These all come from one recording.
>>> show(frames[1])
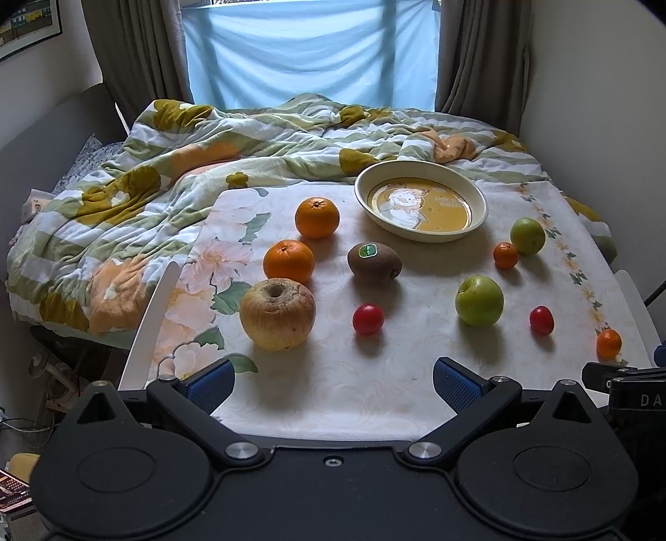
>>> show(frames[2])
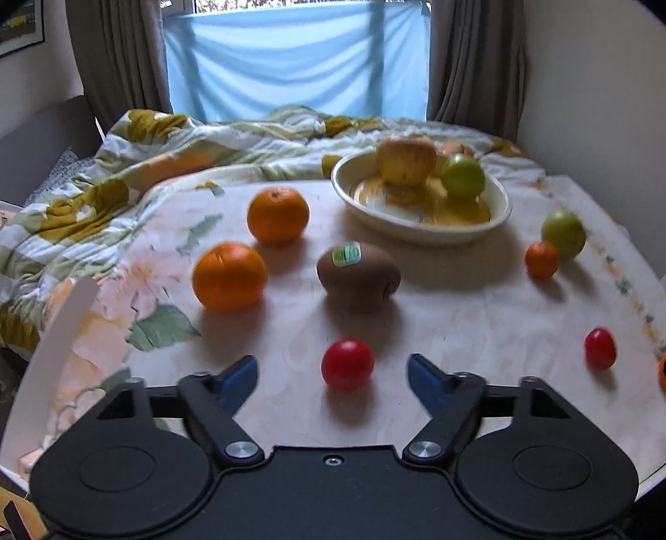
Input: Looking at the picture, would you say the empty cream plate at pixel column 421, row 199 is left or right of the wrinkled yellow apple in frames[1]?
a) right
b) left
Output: a)
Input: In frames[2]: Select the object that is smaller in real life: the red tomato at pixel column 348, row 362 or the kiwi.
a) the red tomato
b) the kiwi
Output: a)
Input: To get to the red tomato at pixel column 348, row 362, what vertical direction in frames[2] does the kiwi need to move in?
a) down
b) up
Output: a)
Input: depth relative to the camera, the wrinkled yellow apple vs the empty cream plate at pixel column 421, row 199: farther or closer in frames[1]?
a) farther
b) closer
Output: b)
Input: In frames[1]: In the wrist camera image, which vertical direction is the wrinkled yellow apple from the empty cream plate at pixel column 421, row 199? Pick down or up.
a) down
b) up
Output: a)
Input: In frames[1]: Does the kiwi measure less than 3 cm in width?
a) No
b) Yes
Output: a)
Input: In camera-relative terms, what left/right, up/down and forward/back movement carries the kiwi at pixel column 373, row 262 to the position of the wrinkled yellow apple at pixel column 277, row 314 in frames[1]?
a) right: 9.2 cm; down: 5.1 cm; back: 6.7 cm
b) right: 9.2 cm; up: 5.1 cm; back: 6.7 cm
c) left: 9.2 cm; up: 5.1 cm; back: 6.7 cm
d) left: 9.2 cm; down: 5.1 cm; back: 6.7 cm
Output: d)
